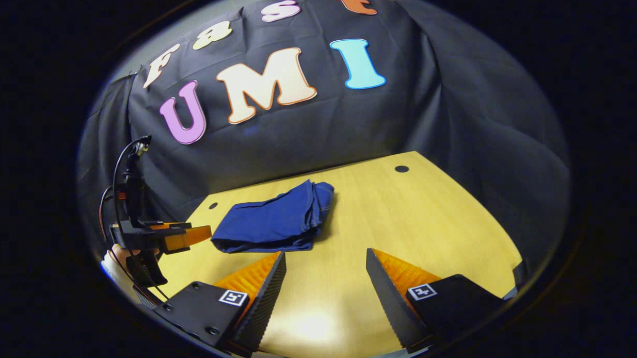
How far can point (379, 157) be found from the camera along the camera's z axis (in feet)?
2.296

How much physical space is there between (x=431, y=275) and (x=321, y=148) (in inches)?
24.98

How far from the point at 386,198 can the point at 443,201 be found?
0.589ft

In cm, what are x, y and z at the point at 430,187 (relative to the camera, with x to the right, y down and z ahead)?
(35.8, 2.9, 44.8)

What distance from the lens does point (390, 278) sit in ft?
0.284

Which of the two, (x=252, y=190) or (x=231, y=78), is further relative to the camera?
(x=252, y=190)

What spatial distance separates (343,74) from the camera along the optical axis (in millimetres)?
504

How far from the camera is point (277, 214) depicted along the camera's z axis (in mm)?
465

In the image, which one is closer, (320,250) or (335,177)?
(320,250)

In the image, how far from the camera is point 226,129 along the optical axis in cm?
59.8

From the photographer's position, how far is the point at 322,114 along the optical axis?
593 millimetres

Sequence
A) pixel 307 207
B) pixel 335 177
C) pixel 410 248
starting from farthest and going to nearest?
pixel 335 177, pixel 307 207, pixel 410 248

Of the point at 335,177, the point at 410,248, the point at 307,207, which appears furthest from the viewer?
the point at 335,177

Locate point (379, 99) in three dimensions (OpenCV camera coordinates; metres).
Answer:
(0.234, -0.357, 0.554)

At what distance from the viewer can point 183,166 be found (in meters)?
0.647

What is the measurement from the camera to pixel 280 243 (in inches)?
16.02

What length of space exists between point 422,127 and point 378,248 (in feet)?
2.107

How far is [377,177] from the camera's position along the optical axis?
578mm

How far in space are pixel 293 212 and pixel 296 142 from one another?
1.120 ft

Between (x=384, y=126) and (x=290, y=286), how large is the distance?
0.694 meters

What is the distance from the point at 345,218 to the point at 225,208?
0.524 m

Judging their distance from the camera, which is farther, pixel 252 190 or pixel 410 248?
pixel 252 190

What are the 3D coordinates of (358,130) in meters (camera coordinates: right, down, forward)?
(0.158, -0.219, 0.628)
